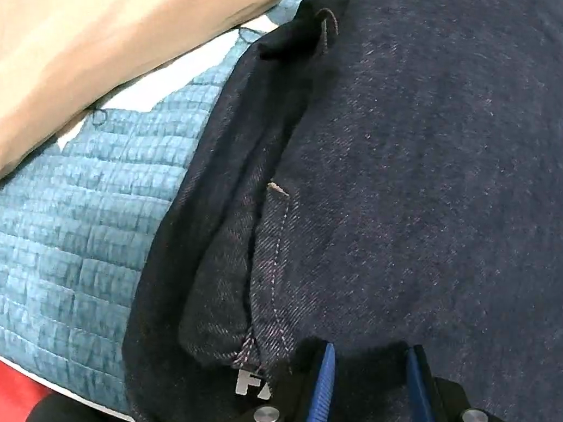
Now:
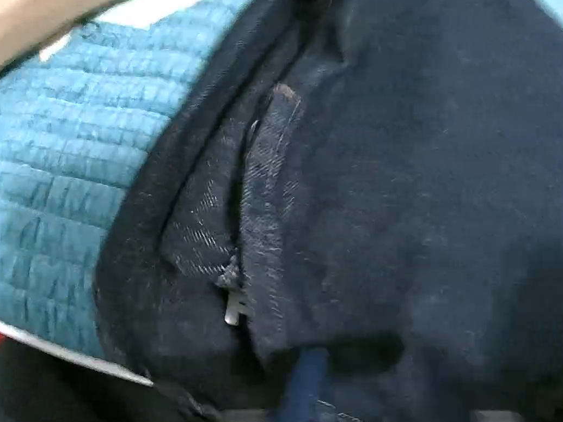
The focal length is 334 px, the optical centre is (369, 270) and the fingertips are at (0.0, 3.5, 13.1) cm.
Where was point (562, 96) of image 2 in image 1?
out of view
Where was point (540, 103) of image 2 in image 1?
out of view
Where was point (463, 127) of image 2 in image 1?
[485, 162]
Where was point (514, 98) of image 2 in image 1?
[536, 119]
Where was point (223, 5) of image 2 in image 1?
[216, 83]
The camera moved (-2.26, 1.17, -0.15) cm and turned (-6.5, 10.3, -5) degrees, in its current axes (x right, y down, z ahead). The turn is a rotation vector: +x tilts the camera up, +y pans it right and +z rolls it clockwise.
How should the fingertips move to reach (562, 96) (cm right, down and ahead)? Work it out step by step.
In image 1: out of view, so can't triangulate
Depth by eye ~ 15.4 cm
Right of the camera ~ 11.4 cm
Down from the camera ~ -10.3 cm
From the fingertips = (right, down, depth) - fingertips = (11.4, -10.3, 15.4) - (0.0, 3.5, 13.1) = (11.4, -13.8, 2.3) cm
Is that point where the fingertips would close? no
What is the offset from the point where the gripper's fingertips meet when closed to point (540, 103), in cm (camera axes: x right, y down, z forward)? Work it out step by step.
In image 1: out of view, so can't triangulate
Depth by eye ~ 14.8 cm
Right of the camera ~ 9.3 cm
Down from the camera ~ -9.1 cm
From the fingertips = (right, down, depth) - fingertips = (9.3, -9.1, 14.8) - (0.0, 3.5, 13.1) = (9.3, -12.6, 1.7) cm
Is that point where the fingertips would close? no
